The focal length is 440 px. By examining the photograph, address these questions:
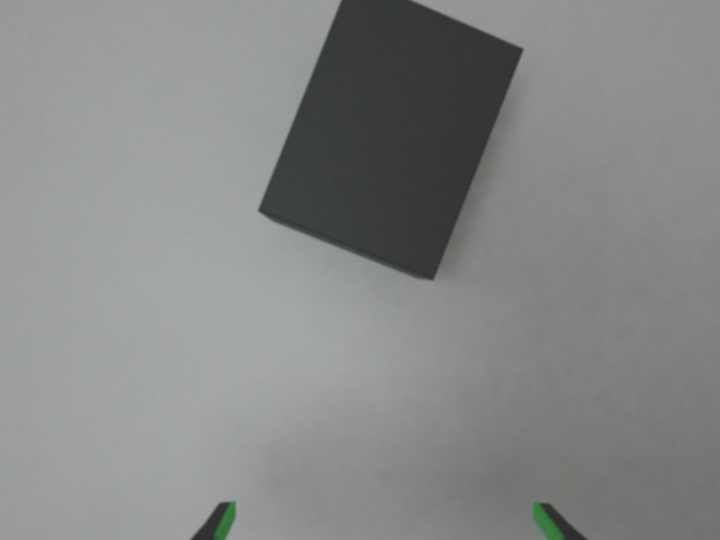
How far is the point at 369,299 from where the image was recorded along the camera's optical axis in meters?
0.154

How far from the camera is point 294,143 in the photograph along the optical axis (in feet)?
0.410

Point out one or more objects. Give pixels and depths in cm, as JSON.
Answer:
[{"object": "box", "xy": [390, 130], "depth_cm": 12.6}]

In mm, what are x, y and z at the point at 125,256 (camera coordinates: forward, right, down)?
(151, -80, -5)

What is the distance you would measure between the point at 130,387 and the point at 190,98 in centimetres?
10.1

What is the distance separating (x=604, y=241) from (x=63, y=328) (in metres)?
0.192

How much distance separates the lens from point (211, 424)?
0.498ft

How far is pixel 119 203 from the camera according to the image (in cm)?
15.1

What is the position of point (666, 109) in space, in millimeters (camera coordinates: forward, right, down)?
(158, 111, -58)

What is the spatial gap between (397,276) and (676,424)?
0.116 meters

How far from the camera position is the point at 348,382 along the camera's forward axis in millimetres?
154

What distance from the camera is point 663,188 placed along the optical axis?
158 millimetres

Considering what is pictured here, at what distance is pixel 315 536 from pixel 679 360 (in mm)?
146

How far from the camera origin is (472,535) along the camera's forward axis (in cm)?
15.5

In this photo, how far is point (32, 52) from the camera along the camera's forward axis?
0.491ft
